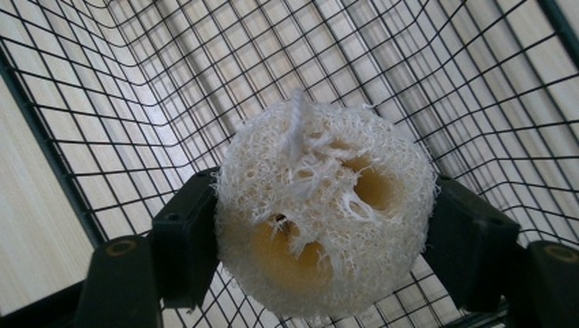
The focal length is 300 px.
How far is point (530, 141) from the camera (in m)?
0.147
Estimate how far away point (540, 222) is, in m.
0.149
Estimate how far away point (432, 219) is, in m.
0.081
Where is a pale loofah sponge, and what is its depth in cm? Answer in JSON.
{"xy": [327, 186], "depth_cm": 6.5}
